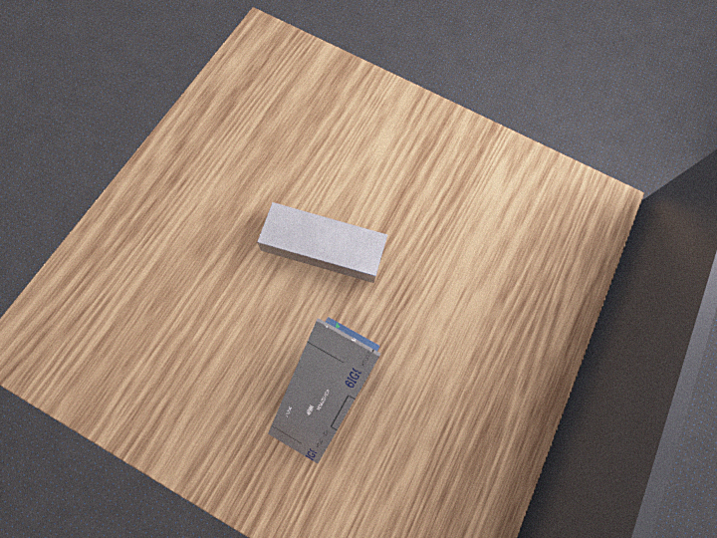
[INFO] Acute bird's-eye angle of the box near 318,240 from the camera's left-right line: 16°
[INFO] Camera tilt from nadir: 18°
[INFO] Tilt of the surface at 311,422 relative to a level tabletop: 50°
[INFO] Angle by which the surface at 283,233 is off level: 0°
